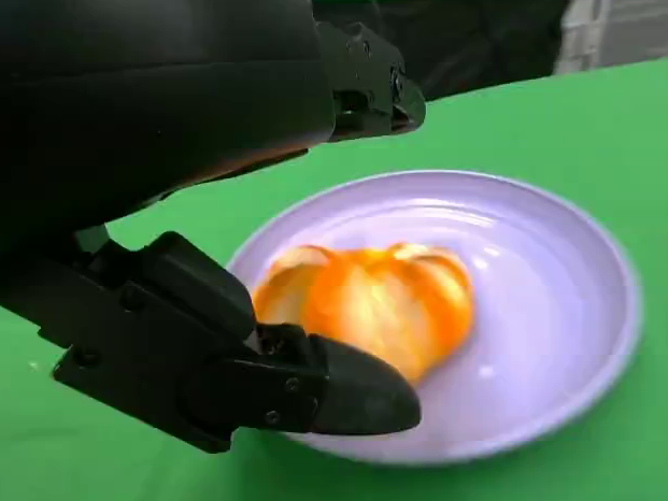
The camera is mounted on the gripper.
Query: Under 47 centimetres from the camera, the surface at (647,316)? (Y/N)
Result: Y
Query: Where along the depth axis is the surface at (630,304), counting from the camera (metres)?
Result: 0.169 metres
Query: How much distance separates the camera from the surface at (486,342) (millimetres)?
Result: 192 millimetres
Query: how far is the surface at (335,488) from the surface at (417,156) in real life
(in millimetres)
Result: 286 millimetres
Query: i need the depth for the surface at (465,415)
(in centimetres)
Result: 16.7 centimetres
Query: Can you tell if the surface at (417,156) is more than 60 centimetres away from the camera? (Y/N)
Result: N
